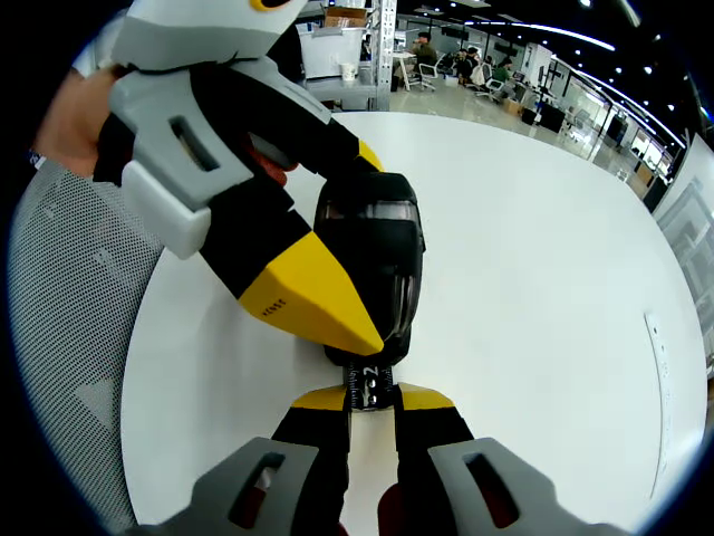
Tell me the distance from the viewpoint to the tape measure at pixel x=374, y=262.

8.2 cm.

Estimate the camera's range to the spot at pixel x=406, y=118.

35.0 cm.

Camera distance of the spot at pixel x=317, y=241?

6.4 cm.

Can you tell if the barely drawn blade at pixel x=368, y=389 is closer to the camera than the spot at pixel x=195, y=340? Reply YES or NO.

YES.

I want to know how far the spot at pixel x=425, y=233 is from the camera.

19.0 cm.

